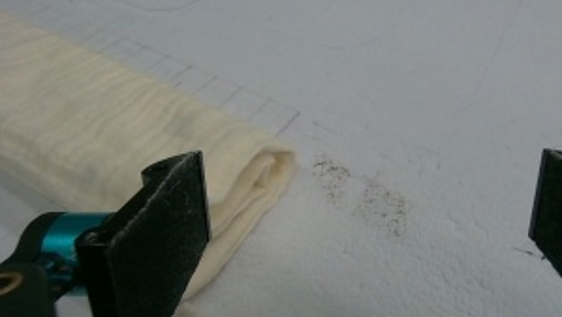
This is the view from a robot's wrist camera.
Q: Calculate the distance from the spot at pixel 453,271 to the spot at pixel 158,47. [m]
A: ~0.216 m
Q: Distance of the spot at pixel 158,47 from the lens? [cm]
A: It's about 26.6 cm away.
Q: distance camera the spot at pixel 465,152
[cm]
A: 19.1 cm from the camera.
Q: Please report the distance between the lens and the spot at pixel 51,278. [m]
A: About 0.070 m.
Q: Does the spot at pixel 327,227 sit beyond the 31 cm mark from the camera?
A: no
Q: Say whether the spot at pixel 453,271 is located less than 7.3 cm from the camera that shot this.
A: no
